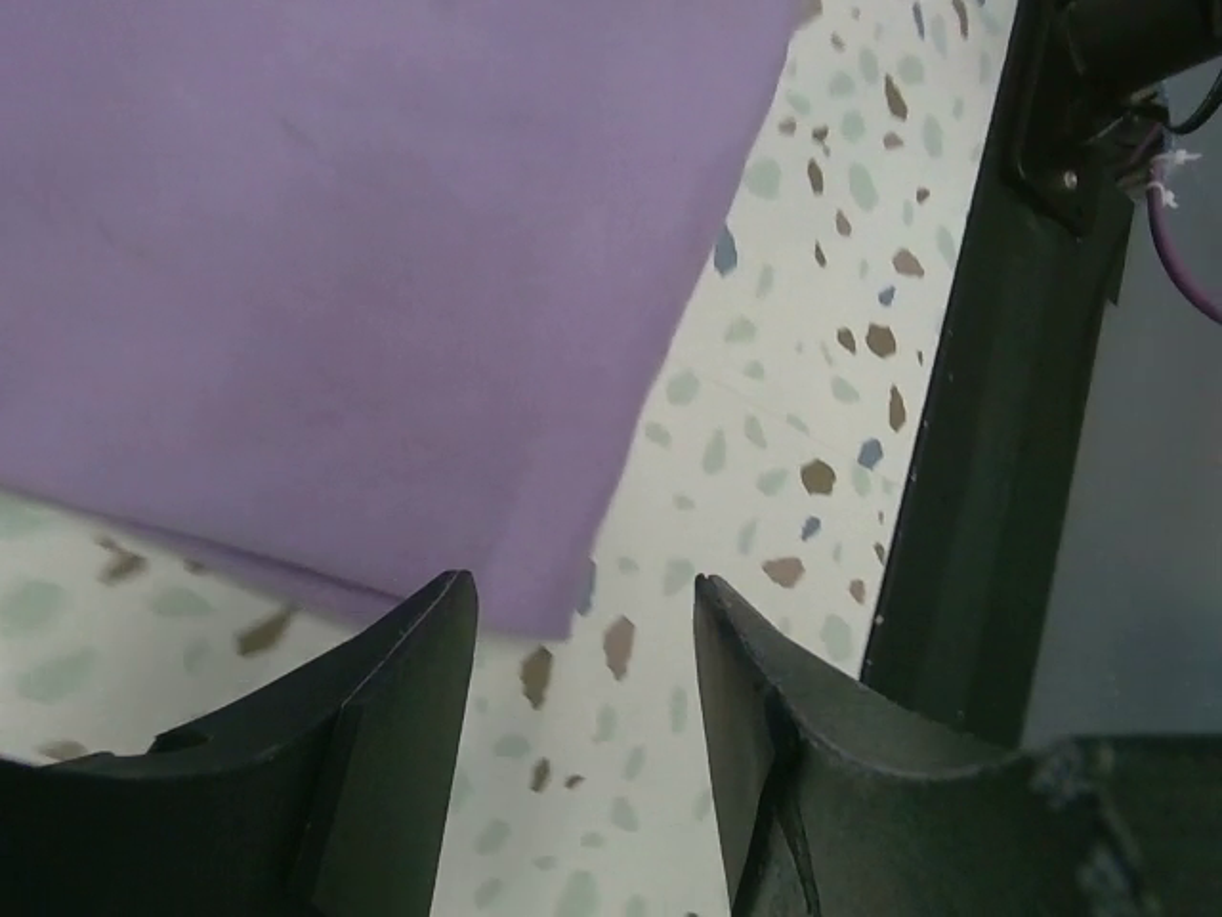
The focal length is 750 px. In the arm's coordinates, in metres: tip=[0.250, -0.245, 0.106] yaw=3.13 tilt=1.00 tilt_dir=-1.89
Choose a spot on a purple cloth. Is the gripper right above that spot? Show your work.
Purple cloth: at (350, 266)
Where the gripper would land: (468, 566)
Gap right in the picture ≈ -0.038 m
Gap up in the picture ≈ 0.086 m
Picture right, in the arm's axes = (cos(yaw), sin(yaw)) = (cos(3.13), sin(3.13)) = (-1.000, 0.012)
Picture up, in the arm's axes = (-sin(yaw), cos(yaw)) = (-0.012, -1.000)
Move = gap right × picture right + gap up × picture up = -0.038 × (-1.000, 0.012) + 0.086 × (-0.012, -1.000) = (0.037, -0.086) m
New position = tip + move = (0.250, -0.245) + (0.037, -0.086) = (0.287, -0.331) m
Length of the move = √(0.037² + (-0.086)²) = 0.094 m
Lined up (within 0.02 m)? 0.094 ≥ 0.02, so no
